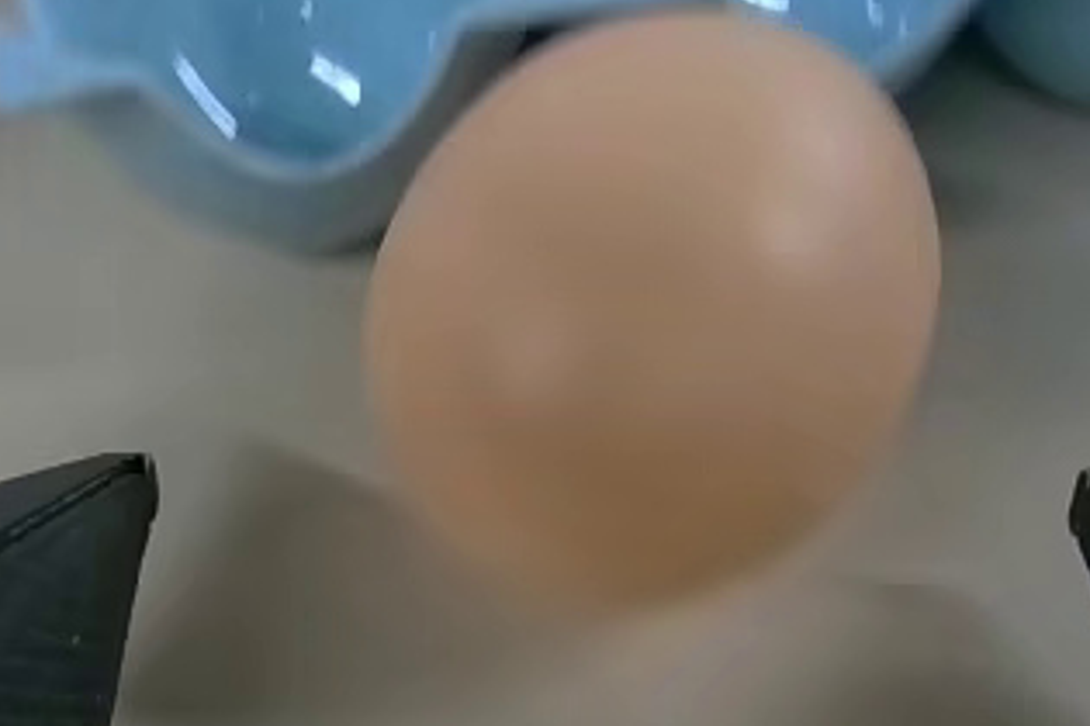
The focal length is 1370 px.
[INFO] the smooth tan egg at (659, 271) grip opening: 4 cm.
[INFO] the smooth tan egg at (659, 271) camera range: 9 cm.
